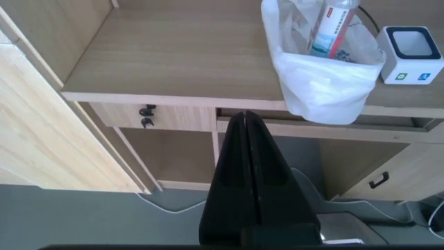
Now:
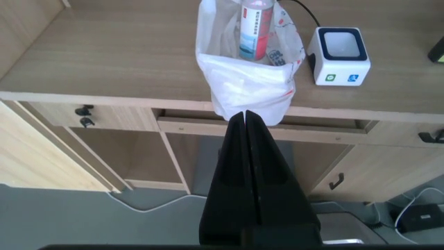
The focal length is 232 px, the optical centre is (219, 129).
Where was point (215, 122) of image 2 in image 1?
[275, 122]
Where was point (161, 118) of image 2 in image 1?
[221, 118]
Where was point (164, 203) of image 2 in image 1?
[195, 204]
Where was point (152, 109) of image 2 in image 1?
[216, 109]
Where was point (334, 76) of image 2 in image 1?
[405, 74]
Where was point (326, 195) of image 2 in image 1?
[363, 194]
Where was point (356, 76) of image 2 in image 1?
[428, 74]
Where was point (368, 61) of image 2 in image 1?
[442, 60]
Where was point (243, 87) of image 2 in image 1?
[329, 86]
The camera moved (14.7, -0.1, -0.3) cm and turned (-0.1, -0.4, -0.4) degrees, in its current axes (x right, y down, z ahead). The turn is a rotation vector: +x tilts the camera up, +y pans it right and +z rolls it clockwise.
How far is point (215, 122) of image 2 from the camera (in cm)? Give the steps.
In image 1: (275, 122)
Lens distortion: small
Without the rotation = (275, 122) rotated by (0.1, 0.4, 0.4) degrees = (277, 122)
Shift in x = 277 - 215 = 62 px
Pixels from centre = 277 - 219 = 58 px
Depth = (focal length · move right - pixels from centre · move ahead) / shift = (232 · 14.7 - 58 · (-0.3)) / 62 = (3410.4 - (-17.4)) / 62 = 3427.8 / 62 = 55.3 cm
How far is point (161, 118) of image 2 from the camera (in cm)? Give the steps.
In image 1: (221, 118)
Lens distortion: small
Without the rotation = (221, 118) rotated by (0.1, 0.4, 0.4) degrees = (223, 118)
Shift in x = 223 - 161 = 62 px
Pixels from centre = 223 - 219 = 4 px
Depth = (focal length · move right - pixels from centre · move ahead) / shift = (232 · 14.7 - 4 · (-0.3)) / 62 = (3410.4 - (-1.2)) / 62 = 3411.6 / 62 = 55.0 cm
